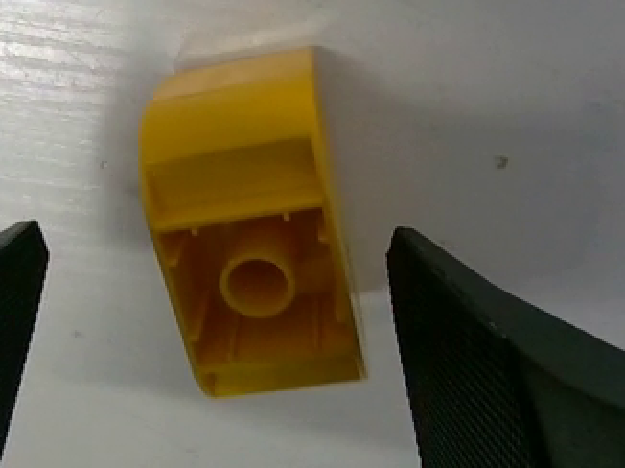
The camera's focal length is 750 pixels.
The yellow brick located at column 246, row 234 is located 1.2 cm from the end effector's fingertips.
